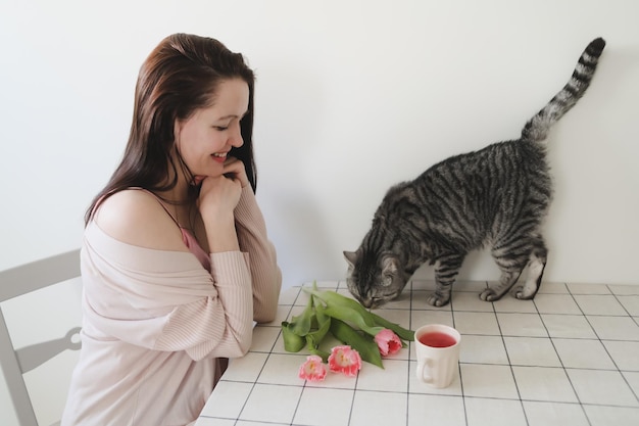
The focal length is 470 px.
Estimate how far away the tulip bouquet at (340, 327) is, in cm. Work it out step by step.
Edge pixels: (303, 288), (413, 340)
Real size ≈ 28.1 cm
Size in the image = sqrt((413 - 303)^2 + (340 - 288)^2) = 122 px
Depth = focal length * real size / size in the image = 470 * 28.1 / 122 = 108.3 cm
